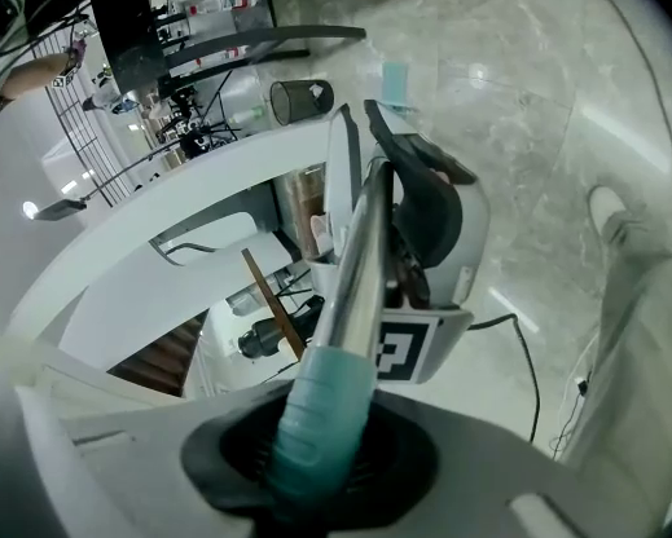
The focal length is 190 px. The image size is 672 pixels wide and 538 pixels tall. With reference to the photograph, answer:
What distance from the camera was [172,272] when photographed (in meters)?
1.355

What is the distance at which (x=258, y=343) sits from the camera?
1.368 metres

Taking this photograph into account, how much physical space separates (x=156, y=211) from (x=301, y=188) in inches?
31.23

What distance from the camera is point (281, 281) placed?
8.440 feet

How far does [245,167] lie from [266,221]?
80.7 cm

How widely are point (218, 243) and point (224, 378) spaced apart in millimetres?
3338

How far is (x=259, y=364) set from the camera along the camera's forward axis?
348.4cm

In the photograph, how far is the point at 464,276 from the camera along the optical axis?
0.306 feet

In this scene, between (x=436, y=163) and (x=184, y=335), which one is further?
(x=184, y=335)

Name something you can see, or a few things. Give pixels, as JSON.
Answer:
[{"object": "teal end grip", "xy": [321, 419]}]

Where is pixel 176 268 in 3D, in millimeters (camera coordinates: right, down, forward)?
(-1369, -28, 1376)

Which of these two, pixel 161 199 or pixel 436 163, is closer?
pixel 436 163

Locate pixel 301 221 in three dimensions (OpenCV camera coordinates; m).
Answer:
(-0.244, -0.338, 1.356)

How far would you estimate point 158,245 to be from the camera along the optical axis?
3.658ft

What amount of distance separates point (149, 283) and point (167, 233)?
1.836 feet

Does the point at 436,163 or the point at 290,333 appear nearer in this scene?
the point at 436,163

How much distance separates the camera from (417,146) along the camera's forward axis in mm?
110

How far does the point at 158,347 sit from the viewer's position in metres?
2.001
